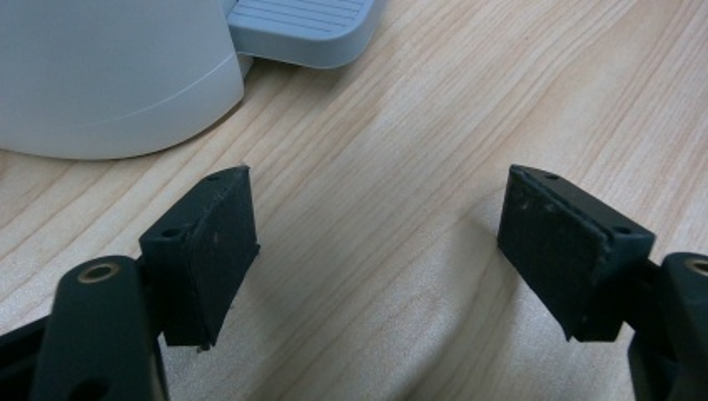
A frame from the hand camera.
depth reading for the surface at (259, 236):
103 millimetres
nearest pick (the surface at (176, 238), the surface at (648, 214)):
The surface at (176, 238)
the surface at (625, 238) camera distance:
54 millimetres
